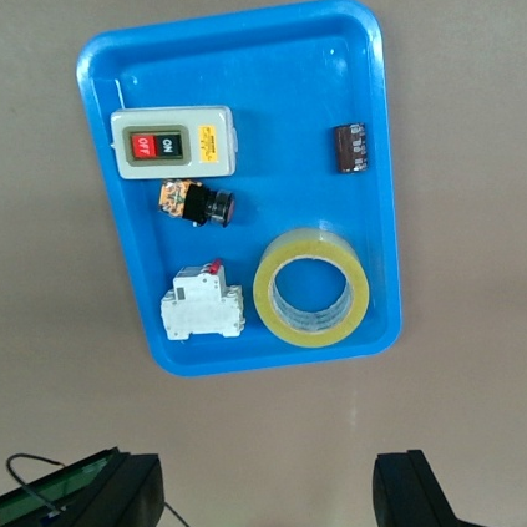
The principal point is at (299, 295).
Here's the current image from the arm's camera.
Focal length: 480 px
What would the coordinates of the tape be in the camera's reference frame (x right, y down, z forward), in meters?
0.003, 0.033, 0.486
